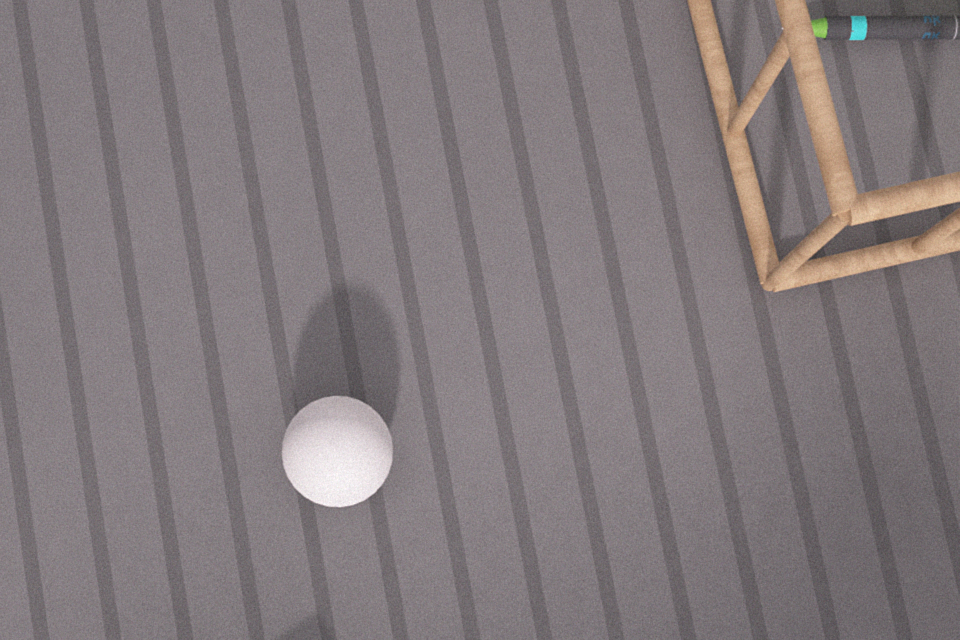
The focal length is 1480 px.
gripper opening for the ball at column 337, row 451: 0.034 m
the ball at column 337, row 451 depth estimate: 0.453 m
